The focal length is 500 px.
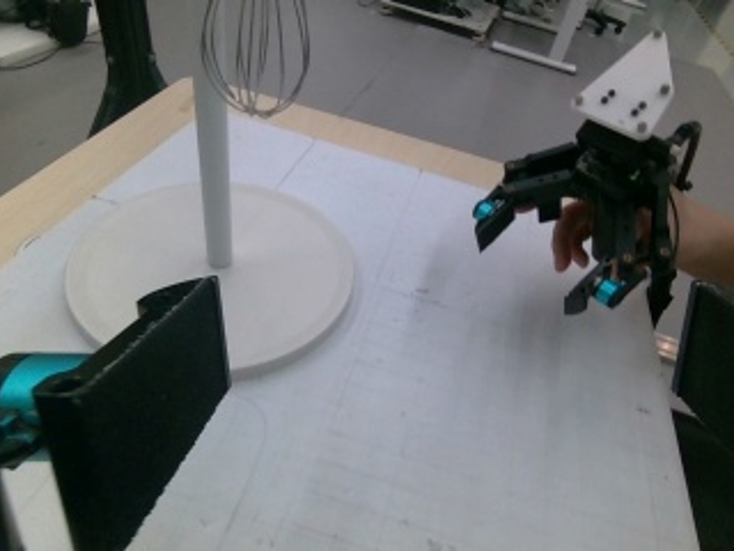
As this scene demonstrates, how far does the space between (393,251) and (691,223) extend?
0.798 ft

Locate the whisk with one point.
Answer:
(253, 53)

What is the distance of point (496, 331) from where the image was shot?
405mm

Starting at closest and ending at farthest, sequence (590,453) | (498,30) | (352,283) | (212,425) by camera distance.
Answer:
(212,425) → (590,453) → (352,283) → (498,30)

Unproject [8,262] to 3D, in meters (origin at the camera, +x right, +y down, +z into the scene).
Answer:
(-0.255, -0.009, 0.371)

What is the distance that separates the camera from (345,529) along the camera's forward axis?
27.6 cm

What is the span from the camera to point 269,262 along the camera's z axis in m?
0.40

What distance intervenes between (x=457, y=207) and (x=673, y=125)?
258.8 cm

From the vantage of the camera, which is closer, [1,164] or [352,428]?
[352,428]

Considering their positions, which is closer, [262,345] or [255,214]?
[262,345]

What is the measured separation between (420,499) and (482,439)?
0.06 meters

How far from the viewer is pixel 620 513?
0.31 meters

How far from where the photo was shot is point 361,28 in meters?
2.75

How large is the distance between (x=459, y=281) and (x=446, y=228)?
73 mm

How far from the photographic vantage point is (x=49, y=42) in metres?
1.97

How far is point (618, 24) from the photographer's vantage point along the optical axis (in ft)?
11.59

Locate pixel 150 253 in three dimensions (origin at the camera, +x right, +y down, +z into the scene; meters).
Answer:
(-0.161, -0.016, 0.382)

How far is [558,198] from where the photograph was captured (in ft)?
1.20
